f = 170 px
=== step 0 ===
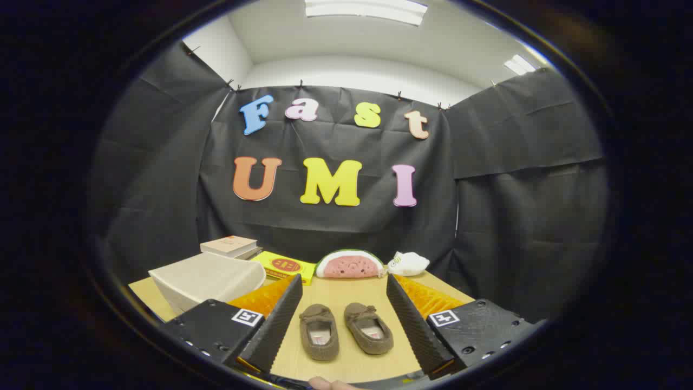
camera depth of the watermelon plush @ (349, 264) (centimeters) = 69.6
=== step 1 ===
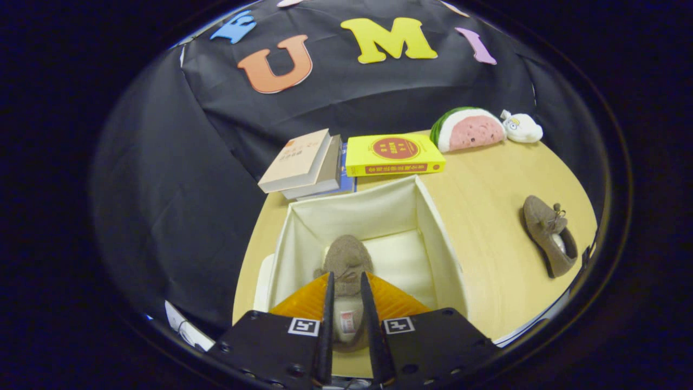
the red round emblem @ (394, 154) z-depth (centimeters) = 44.9
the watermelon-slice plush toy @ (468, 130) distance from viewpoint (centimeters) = 41.0
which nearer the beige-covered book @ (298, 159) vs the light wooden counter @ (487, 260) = light wooden counter
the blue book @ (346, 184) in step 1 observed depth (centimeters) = 45.6
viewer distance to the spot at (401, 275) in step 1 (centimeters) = 26.4
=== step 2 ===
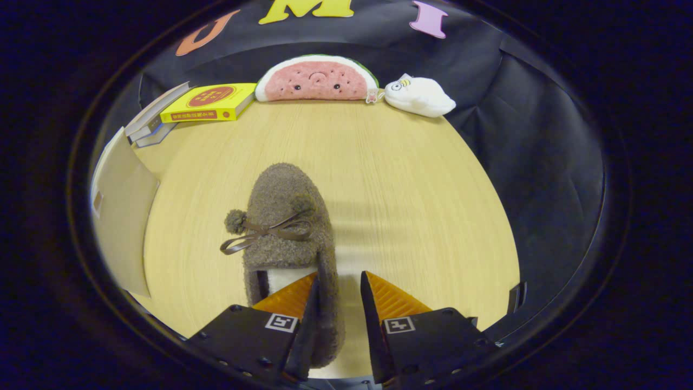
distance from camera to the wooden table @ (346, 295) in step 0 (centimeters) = 54.5
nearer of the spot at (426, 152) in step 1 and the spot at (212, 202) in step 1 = spot at (426, 152) in step 1
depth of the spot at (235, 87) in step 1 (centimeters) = 48.3
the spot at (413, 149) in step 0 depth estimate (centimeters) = 113.7
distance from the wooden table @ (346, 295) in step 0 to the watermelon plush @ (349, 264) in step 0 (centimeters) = 17.3
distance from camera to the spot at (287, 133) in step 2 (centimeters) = 29.7
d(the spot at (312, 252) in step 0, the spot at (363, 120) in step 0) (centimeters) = 105.6
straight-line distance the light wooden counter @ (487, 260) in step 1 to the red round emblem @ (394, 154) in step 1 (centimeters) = 37.4
